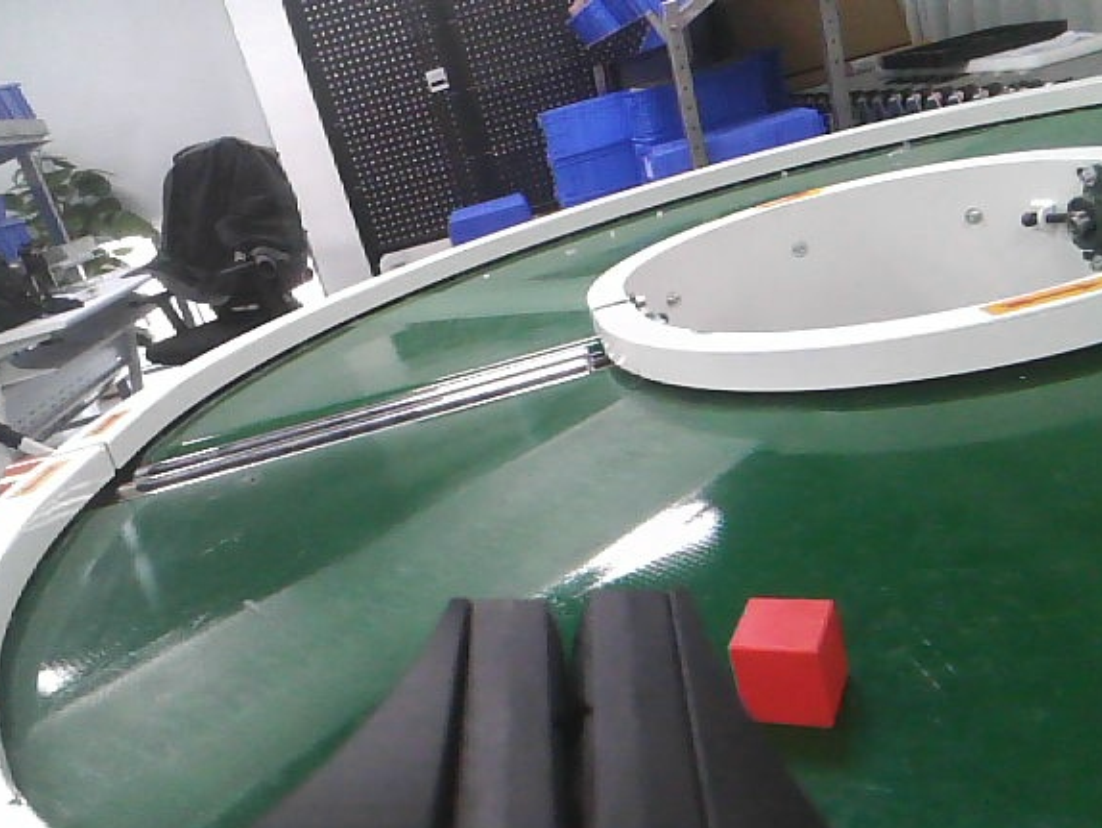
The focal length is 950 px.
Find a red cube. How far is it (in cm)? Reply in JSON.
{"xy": [791, 659], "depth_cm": 35.2}
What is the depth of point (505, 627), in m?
0.11
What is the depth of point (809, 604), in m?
0.38
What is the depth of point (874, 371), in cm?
63.3
